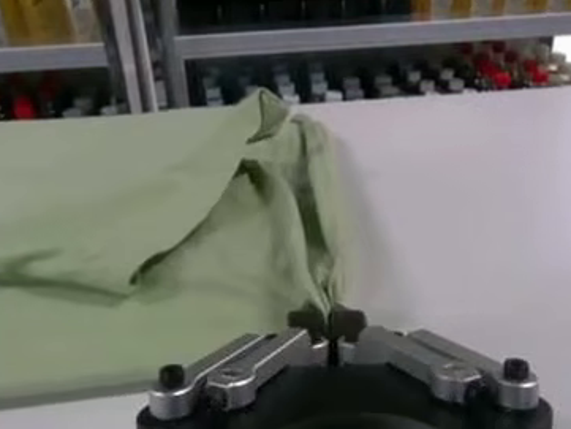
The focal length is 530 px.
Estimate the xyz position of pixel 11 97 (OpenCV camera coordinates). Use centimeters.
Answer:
(-52.7, -22.6, 103.4)

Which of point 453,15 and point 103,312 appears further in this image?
point 453,15

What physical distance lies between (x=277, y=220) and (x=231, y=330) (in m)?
0.062

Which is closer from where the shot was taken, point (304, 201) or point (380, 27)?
point (304, 201)

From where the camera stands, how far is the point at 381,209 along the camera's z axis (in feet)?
0.988

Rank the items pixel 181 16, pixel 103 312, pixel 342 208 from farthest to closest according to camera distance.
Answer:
pixel 181 16
pixel 342 208
pixel 103 312

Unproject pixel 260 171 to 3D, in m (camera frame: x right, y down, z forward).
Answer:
(-0.014, -0.025, 0.310)

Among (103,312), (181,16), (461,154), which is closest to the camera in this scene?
(103,312)

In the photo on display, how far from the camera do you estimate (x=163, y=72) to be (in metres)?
0.891

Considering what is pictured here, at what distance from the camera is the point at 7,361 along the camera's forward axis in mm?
222

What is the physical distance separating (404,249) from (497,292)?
0.168 ft

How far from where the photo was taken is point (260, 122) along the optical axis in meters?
0.377

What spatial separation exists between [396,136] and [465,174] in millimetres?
67

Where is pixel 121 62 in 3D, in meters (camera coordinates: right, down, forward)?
(-0.245, -0.227, 0.792)

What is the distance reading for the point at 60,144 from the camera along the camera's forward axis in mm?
386

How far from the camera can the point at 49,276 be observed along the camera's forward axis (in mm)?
260

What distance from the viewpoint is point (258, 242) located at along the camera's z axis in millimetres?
276

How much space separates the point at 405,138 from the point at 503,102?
0.111m

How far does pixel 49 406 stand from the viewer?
0.664 ft

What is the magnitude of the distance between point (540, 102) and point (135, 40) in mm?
592

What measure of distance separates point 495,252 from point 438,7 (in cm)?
78.4

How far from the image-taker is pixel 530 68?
3.454 ft
